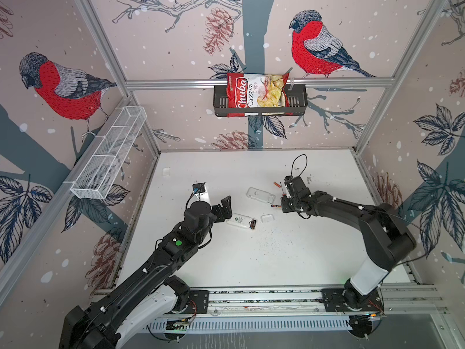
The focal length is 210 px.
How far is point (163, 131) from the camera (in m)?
1.181
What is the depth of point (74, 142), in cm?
70.5
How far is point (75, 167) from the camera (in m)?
0.685
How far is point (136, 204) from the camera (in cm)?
106.9
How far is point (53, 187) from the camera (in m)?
0.630
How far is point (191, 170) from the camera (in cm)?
113.8
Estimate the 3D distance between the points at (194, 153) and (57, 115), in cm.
65.6
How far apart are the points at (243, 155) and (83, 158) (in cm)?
77.7
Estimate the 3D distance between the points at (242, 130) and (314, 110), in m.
0.397
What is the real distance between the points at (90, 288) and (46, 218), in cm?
34.1
